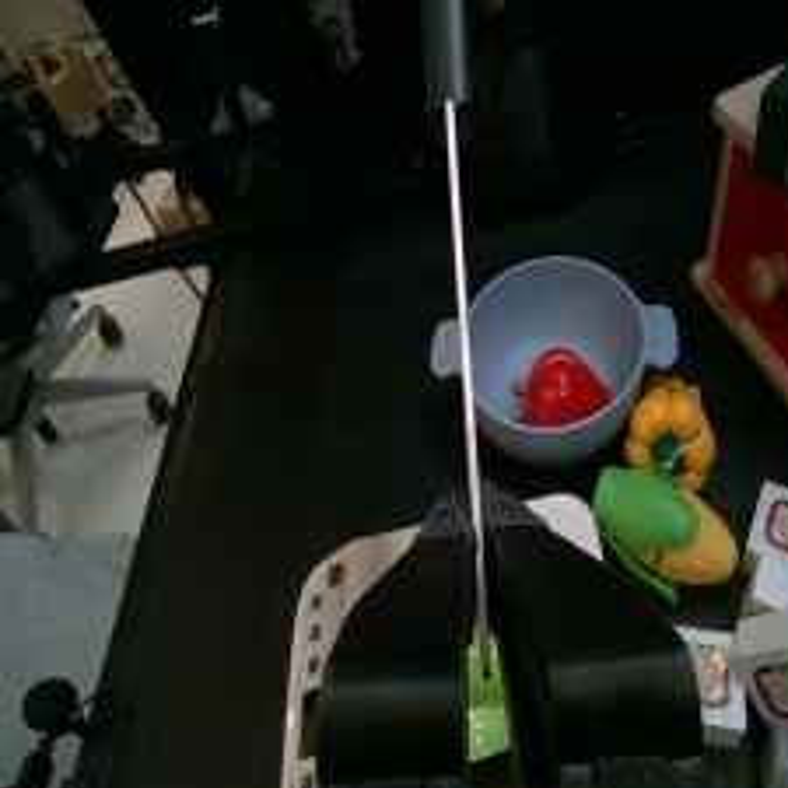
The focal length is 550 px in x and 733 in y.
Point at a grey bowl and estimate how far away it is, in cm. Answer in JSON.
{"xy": [537, 306], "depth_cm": 38.6}
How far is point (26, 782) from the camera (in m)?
0.281
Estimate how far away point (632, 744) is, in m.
0.072
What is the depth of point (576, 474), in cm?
35.1
